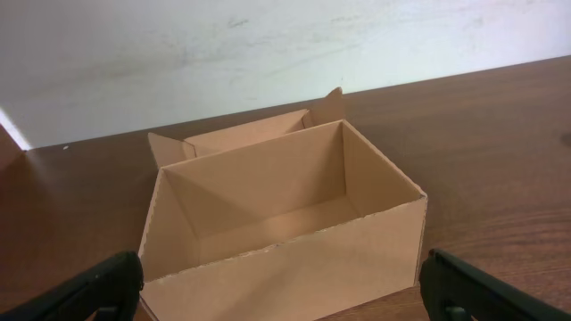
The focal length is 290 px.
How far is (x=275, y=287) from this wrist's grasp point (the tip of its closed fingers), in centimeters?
12.4

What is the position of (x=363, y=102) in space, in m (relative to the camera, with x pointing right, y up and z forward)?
(0.147, 0.116, 0.561)

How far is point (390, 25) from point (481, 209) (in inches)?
15.22

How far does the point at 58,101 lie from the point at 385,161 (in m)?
0.65

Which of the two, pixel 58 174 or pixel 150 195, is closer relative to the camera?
pixel 150 195

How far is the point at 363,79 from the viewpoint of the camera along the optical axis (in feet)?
1.95

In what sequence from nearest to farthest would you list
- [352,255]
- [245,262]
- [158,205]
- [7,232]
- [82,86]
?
[245,262], [352,255], [158,205], [7,232], [82,86]

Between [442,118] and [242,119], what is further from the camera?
[242,119]

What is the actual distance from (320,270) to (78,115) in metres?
0.62

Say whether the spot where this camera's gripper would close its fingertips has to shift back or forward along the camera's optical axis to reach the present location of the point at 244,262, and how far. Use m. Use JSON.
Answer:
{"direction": "forward", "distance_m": 0.091}

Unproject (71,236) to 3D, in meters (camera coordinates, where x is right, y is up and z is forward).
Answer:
(-0.277, -0.096, 0.367)

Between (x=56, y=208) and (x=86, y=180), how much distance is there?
0.217ft

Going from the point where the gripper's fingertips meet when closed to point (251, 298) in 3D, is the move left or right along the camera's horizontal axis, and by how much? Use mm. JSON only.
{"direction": "left", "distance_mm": 25}

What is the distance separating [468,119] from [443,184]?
0.17 meters

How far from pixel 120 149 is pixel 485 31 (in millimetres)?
744

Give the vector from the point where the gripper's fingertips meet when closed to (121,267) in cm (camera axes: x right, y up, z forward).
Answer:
(-4.7, 0.3, -1.2)

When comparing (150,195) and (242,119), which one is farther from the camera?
(242,119)

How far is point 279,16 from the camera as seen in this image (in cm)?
51.6

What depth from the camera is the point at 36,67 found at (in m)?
0.53

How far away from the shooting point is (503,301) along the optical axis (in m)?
0.06

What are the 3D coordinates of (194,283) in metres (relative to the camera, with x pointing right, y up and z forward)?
(-0.060, -0.079, 0.185)

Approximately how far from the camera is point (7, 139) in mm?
591

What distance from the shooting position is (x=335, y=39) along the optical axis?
0.55 meters

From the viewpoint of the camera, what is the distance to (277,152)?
0.984 feet

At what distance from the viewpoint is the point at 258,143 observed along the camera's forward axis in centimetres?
29.1

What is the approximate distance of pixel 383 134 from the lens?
1.487ft

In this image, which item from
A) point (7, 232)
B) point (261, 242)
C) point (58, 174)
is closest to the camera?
point (261, 242)
